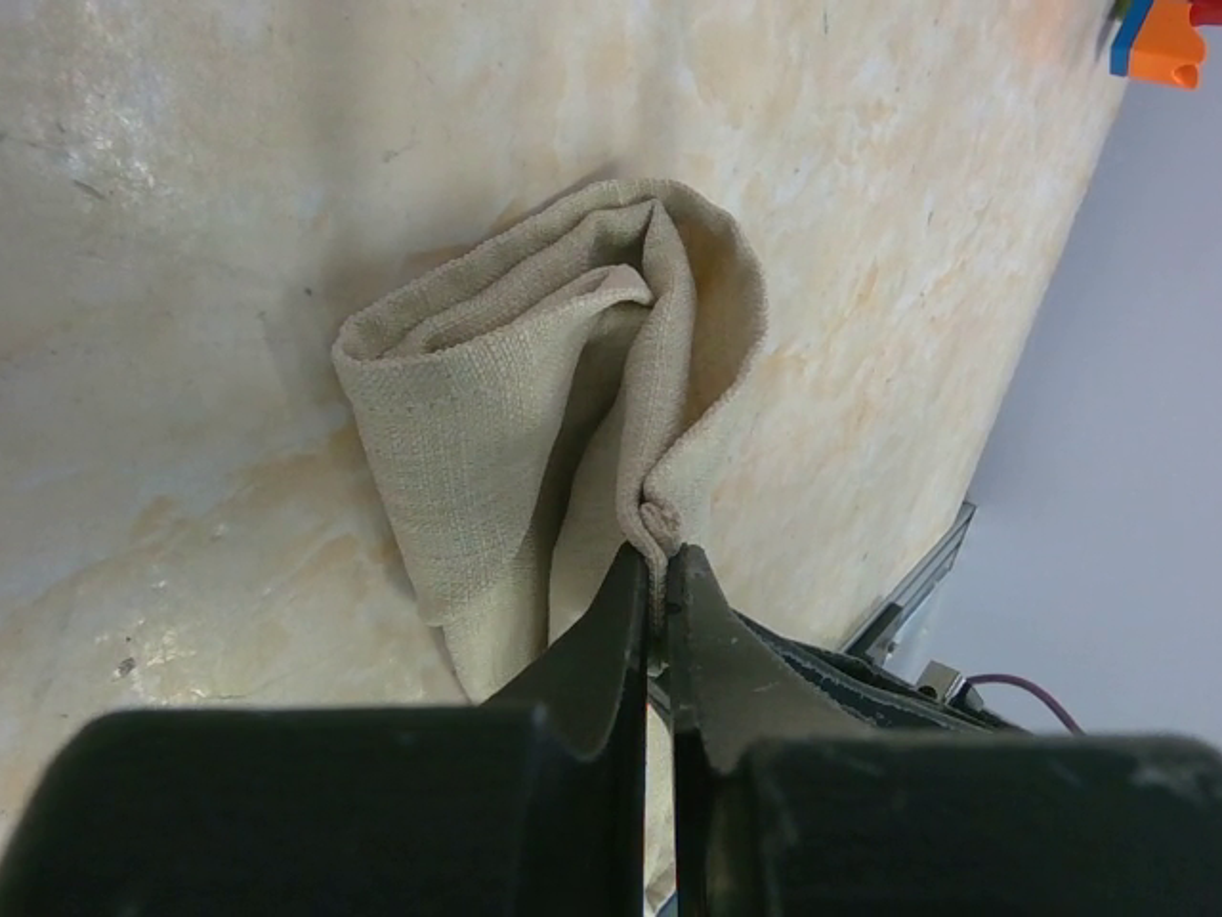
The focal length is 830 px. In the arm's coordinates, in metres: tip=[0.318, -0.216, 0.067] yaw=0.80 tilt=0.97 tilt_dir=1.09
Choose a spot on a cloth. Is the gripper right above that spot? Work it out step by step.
Cloth: pixel (545, 371)
Where the gripper would land: (529, 499)
Offset right in the image ≈ 0.003 m
Offset up in the image ≈ 0.029 m
Image right, in the arm's axes = (cos(yaw), sin(yaw)) = (cos(0.80), sin(0.80)) = (0.697, 0.717)
Image up, in the arm's axes = (-sin(yaw), cos(yaw)) = (-0.717, 0.697)
Move = offset right · image right + offset up · image up = 0.003 · (0.697, 0.717) + 0.029 · (-0.717, 0.697) = (-0.019, 0.022) m
New position = tip + move = (0.318, -0.216) + (-0.019, 0.022) = (0.299, -0.194) m
Distance to move = √((-0.019)² + 0.022²) = 0.029 m
Lined up (within 0.02 m)? 0.029 ≥ 0.02, so no
